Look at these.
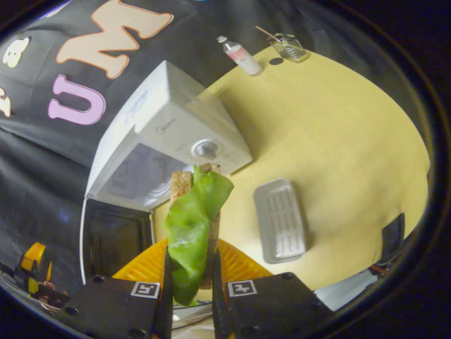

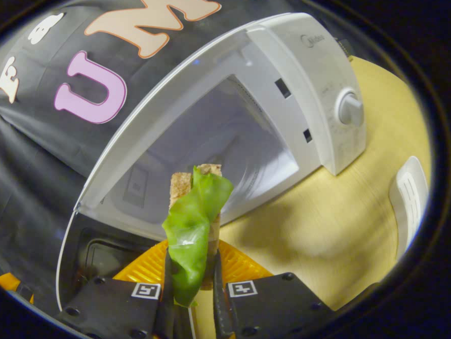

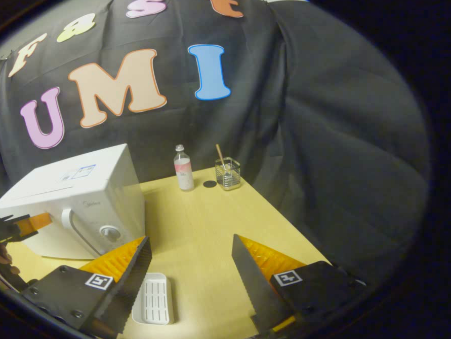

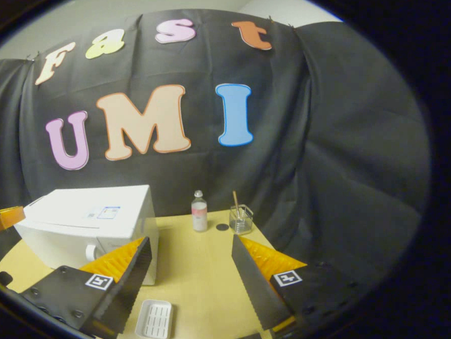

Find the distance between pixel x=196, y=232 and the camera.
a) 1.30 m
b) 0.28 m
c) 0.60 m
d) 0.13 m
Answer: c) 0.60 m
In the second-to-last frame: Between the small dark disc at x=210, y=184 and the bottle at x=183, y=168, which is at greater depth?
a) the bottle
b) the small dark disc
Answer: b) the small dark disc
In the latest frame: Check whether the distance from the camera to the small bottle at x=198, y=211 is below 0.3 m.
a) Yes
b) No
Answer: b) No
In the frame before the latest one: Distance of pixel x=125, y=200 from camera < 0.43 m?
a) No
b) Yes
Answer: b) Yes
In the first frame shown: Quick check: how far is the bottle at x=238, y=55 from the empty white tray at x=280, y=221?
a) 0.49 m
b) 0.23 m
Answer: a) 0.49 m
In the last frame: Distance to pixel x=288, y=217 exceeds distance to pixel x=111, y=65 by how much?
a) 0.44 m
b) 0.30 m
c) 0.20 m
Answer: a) 0.44 m
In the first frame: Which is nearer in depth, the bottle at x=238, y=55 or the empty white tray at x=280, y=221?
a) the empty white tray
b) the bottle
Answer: a) the empty white tray
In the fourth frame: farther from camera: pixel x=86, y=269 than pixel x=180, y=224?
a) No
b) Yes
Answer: a) No
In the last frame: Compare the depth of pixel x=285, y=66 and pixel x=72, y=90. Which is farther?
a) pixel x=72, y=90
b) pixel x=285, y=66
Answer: b) pixel x=285, y=66
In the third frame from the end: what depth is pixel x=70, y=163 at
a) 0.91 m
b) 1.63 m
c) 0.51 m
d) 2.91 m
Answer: c) 0.51 m
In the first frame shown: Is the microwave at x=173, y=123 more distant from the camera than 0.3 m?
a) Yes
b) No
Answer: b) No
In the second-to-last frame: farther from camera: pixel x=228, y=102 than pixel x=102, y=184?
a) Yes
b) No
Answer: a) Yes
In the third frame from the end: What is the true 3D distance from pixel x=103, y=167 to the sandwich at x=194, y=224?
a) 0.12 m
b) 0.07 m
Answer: a) 0.12 m
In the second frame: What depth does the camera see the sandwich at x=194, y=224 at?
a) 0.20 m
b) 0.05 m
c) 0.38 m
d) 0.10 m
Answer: d) 0.10 m
